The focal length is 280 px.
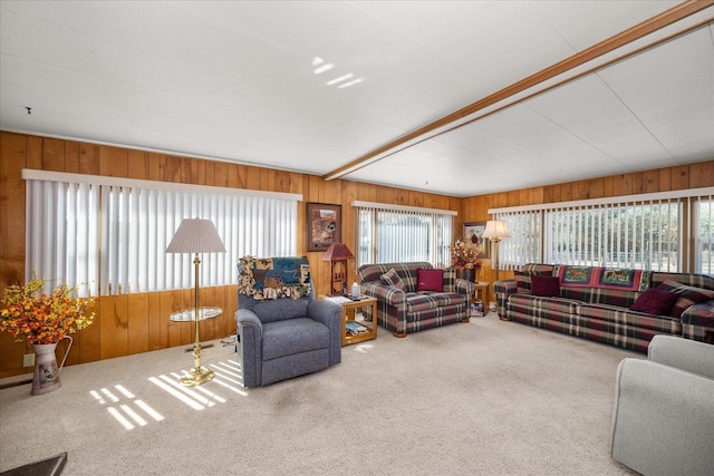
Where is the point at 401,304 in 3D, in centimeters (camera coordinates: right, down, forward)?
(59, 90, 379)

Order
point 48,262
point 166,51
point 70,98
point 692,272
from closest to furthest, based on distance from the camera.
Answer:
1. point 166,51
2. point 70,98
3. point 48,262
4. point 692,272

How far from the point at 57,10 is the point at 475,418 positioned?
131 inches

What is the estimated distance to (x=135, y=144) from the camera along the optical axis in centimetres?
308

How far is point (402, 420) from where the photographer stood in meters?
2.01

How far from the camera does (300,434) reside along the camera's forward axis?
1870 millimetres

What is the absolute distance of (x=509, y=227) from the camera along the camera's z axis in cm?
568

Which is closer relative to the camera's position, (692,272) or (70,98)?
(70,98)

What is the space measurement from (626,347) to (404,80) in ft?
13.0

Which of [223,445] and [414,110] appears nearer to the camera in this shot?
[223,445]

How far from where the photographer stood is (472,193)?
6023 mm

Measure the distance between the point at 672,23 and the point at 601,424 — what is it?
7.85 feet

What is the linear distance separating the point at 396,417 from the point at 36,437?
94.2 inches

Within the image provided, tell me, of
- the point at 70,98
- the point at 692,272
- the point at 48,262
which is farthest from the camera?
the point at 692,272

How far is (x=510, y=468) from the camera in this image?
1.58 meters

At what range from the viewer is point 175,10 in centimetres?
128

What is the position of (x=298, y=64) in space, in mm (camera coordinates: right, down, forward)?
(-350, -1039, 1681)

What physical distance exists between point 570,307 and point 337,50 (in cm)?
425

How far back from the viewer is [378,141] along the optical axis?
2.97m

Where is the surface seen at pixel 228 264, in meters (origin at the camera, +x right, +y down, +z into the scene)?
(-1.73, 0.36, 3.78)

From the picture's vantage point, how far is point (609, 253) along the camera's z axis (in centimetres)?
444

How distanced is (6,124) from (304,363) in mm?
3463
